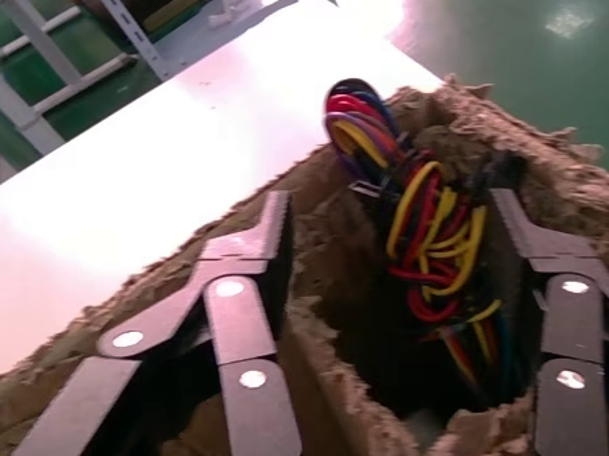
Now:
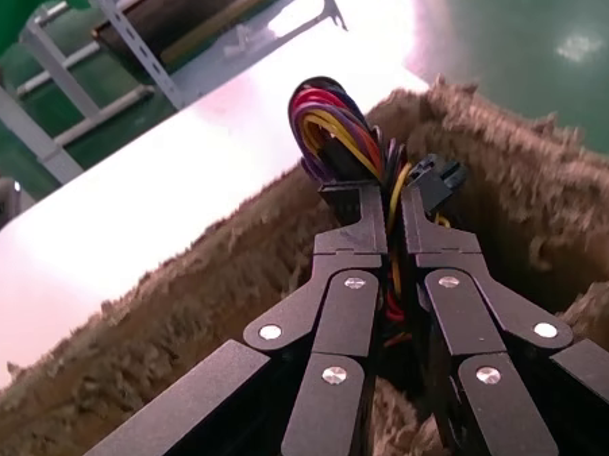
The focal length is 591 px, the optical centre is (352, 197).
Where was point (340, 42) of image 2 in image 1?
[329, 16]
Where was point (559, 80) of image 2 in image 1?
[549, 57]
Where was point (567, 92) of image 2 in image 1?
[556, 70]
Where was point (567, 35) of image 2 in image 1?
[558, 12]
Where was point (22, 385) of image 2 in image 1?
out of view
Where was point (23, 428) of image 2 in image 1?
out of view
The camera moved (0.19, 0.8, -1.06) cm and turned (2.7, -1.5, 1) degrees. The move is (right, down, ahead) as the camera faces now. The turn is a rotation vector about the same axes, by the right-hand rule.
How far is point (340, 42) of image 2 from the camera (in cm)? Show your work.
In image 1: (329, 16)
Lens distortion: small
Without the rotation = (329, 16) rotated by (-2.7, 1.5, -1) degrees = (342, 46)
Parallax in y = 46 - 42 = 4 px, too small to triangulate
Estimated depth ≈ 84.3 cm
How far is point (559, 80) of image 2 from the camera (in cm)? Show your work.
In image 1: (549, 57)
Lens distortion: small
Without the rotation = (549, 57) rotated by (-2.7, 1.5, -1) degrees = (562, 81)
Parallax in x = 562 - 559 = 3 px, too small to triangulate
Estimated depth ≈ 170.4 cm
